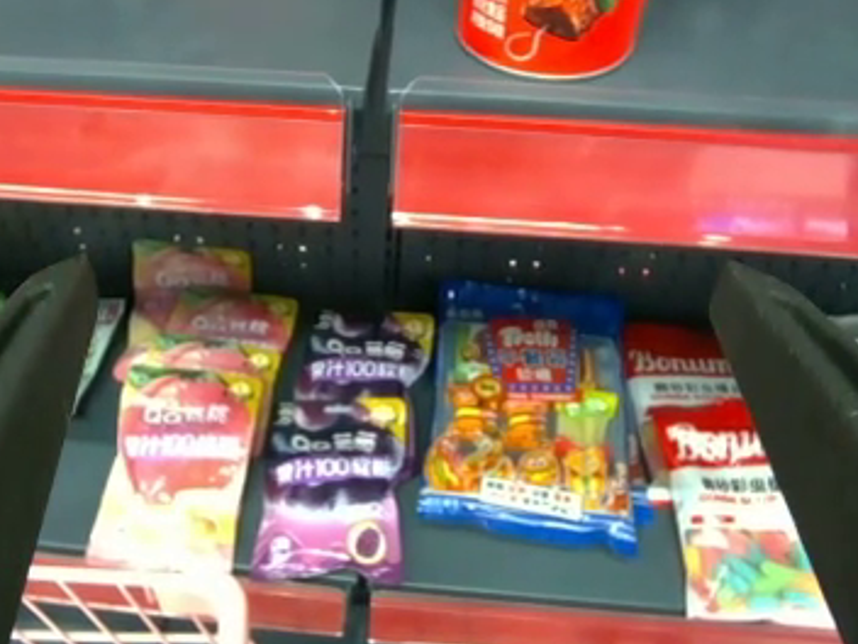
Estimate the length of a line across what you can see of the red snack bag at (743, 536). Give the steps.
Real size ≈ 16.0 cm
Endpoints: (718, 403), (759, 619)
Apparent size = sqrt((759 - 718)^2 + (619 - 403)^2) = 220 px
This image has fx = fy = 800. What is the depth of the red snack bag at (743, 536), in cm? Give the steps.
Distance from the camera = focal length * real size / apparent size = 800 * 16.0 / 220 = 58.2 cm
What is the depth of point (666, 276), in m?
0.730
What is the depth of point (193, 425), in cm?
62.4
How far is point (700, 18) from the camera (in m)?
0.317
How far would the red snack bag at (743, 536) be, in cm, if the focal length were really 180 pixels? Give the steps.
Distance from the camera = focal length * real size / apparent size = 180 * 16.0 / 220 = 13.1 cm
